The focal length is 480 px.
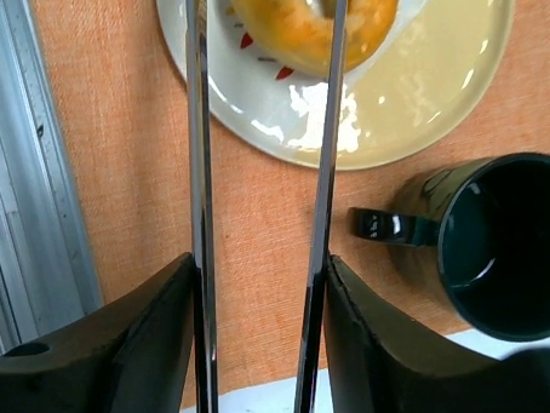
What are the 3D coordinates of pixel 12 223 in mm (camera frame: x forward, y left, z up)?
(269, 149, -10)

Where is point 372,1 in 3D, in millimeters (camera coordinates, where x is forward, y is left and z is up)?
(238, -49, 103)

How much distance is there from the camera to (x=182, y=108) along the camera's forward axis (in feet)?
0.890

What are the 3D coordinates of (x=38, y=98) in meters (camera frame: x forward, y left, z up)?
(0.266, 0.133, 0.060)

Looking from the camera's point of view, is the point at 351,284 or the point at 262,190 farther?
the point at 262,190

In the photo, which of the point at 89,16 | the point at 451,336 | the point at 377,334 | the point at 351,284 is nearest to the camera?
the point at 377,334

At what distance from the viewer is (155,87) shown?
10.57 inches

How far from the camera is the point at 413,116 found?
0.282 metres

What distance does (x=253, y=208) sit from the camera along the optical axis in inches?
11.05

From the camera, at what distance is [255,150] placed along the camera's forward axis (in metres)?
0.275

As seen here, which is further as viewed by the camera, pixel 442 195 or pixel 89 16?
pixel 89 16

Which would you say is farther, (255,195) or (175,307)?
(255,195)

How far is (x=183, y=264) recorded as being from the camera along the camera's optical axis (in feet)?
0.434

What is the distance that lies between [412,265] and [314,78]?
0.119 metres

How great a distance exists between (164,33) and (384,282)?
19.2 cm

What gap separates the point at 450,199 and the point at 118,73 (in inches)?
7.36

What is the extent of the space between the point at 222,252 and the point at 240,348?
0.058m

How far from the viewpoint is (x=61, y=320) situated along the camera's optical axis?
27.6cm

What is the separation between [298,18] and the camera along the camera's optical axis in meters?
0.232

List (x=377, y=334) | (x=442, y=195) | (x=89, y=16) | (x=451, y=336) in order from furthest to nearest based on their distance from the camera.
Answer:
(x=451, y=336), (x=89, y=16), (x=442, y=195), (x=377, y=334)

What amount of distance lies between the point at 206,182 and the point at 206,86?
54mm

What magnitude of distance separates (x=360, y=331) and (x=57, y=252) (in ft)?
0.769

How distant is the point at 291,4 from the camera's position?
0.758ft
